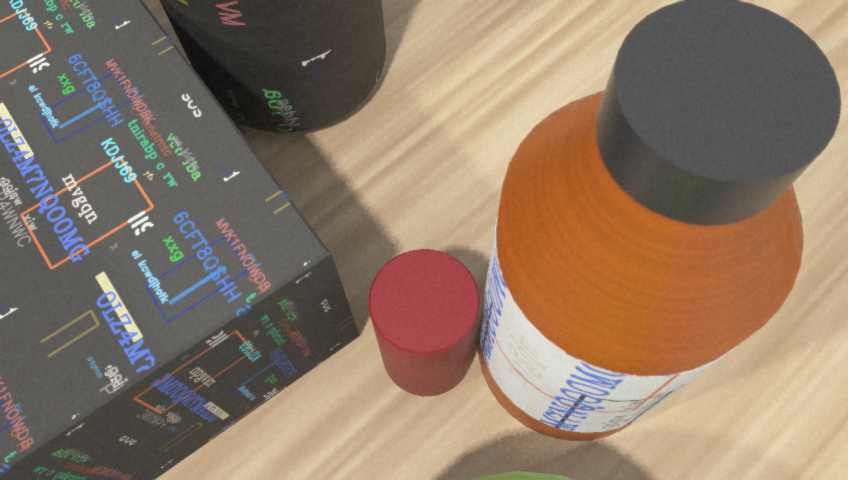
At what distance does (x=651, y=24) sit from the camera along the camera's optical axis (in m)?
0.10

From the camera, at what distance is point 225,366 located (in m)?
0.17

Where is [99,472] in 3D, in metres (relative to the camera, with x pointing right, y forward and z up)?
(-0.077, 0.174, -0.055)

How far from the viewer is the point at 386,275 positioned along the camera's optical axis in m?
0.18

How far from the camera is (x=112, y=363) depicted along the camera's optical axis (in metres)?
0.15

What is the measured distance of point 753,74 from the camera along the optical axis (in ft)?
0.33

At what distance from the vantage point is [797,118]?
96 millimetres

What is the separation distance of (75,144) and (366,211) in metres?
0.09

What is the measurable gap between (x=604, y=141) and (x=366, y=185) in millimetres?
140

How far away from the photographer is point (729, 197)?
0.10 metres

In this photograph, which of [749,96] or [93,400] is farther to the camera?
[93,400]

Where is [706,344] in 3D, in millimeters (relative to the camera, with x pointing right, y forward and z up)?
(47, 122, -17)

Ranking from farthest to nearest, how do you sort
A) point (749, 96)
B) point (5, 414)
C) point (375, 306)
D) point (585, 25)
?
point (585, 25) → point (375, 306) → point (5, 414) → point (749, 96)

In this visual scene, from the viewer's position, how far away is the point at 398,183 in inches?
9.43

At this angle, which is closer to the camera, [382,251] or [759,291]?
[759,291]

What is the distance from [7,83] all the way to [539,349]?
143mm

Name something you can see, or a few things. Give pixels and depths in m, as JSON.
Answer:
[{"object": "cylinder", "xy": [425, 320], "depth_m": 0.172}]

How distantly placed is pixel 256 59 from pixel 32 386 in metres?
0.10
